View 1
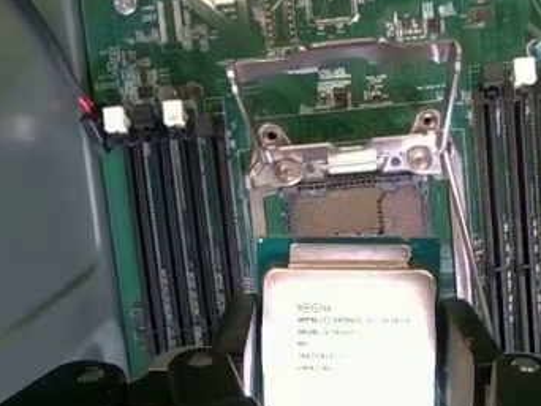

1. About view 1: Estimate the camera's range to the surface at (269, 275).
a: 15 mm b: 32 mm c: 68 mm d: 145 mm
d: 145 mm
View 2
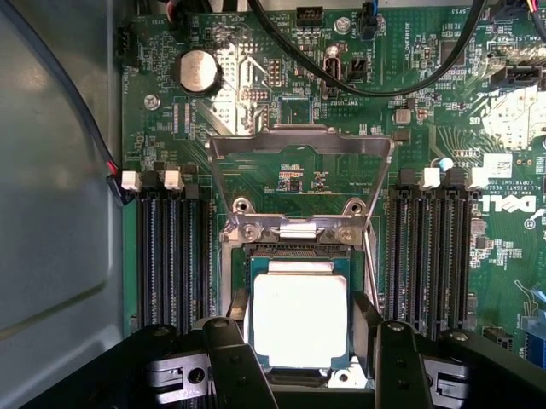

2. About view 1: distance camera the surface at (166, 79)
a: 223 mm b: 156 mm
a: 223 mm
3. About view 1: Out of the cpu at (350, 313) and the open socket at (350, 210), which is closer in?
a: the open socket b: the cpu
b: the cpu
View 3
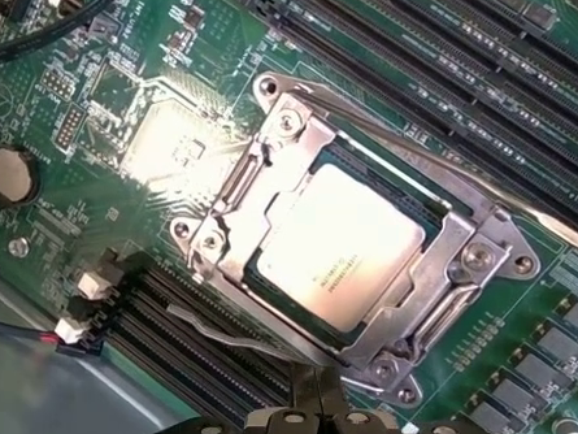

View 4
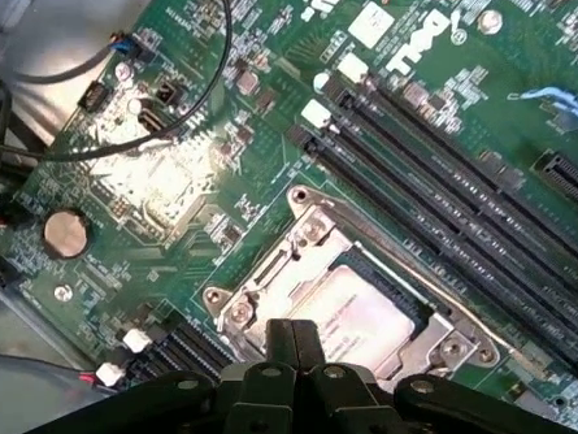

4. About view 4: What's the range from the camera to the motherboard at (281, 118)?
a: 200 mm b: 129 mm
a: 200 mm
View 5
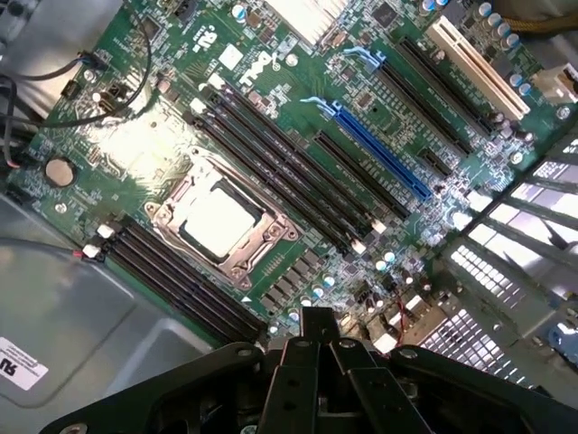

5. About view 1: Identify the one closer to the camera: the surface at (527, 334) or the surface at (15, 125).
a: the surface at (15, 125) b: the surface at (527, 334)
a: the surface at (15, 125)
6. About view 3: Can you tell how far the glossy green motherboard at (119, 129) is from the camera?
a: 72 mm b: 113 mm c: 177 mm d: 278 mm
c: 177 mm
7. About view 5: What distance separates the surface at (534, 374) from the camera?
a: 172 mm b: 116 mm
a: 172 mm
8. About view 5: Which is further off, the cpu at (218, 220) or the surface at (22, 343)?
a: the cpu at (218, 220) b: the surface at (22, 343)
a: the cpu at (218, 220)
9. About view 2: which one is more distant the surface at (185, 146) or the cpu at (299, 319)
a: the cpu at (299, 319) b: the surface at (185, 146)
b: the surface at (185, 146)
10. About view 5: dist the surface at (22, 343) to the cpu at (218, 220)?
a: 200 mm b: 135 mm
b: 135 mm
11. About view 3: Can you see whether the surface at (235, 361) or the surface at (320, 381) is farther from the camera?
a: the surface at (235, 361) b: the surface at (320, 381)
a: the surface at (235, 361)
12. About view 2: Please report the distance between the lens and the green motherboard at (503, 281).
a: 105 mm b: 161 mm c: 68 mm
b: 161 mm
